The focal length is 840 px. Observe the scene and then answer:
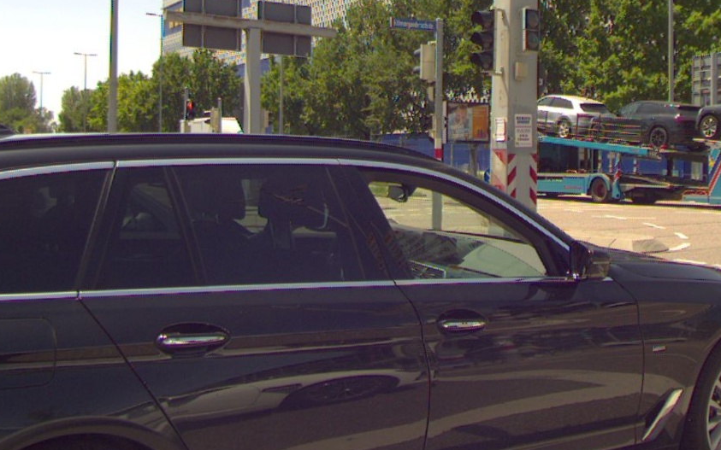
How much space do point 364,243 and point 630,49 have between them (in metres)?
50.5

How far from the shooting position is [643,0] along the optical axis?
169ft

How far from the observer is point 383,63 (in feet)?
237

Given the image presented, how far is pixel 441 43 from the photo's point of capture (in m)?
70.0

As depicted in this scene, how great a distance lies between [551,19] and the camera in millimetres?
59666

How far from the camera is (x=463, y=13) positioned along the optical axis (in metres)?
66.3

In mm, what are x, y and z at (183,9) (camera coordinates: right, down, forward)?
(-5731, -6675, 26367)

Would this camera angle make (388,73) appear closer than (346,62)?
Yes

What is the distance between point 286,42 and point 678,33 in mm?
31014

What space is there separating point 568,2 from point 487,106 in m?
53.4

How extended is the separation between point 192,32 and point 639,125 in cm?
1549

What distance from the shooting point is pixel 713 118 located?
26.6 meters

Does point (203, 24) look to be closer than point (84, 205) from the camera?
No

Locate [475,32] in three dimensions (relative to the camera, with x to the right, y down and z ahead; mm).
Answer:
(1520, -2465, 11127)

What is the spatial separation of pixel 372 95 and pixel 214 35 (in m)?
44.0

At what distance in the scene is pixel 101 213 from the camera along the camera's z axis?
236 cm

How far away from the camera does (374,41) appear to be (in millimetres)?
74701

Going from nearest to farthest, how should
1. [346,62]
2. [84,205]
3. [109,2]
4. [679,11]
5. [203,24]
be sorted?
[84,205] < [109,2] < [203,24] < [679,11] < [346,62]

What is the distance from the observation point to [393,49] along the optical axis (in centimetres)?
7109

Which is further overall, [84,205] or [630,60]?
[630,60]

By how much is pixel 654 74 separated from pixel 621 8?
4822 millimetres

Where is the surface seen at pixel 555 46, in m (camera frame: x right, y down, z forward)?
(13.20, -11.72, 57.25)

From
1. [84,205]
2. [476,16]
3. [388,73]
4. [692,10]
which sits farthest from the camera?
[388,73]
